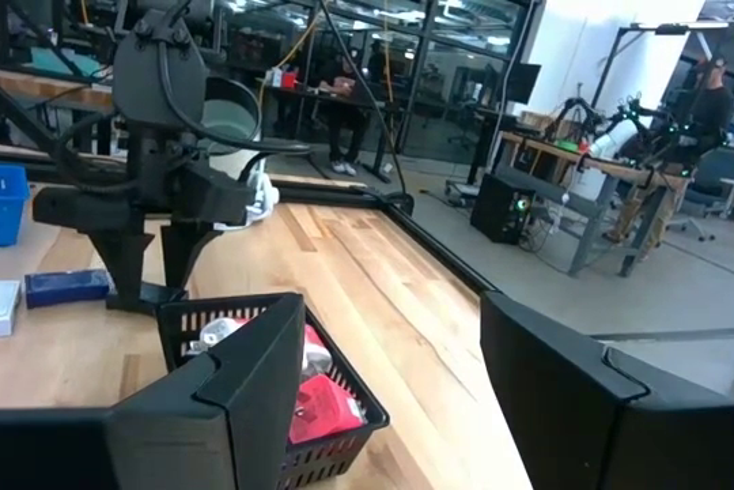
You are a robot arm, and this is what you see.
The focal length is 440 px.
How far to the side of the end effector does the basket at (321, 458) lie? Left by 0.033 m
how much further does the gripper need to advance to be level with the basket at (321, 458) 0.097 m
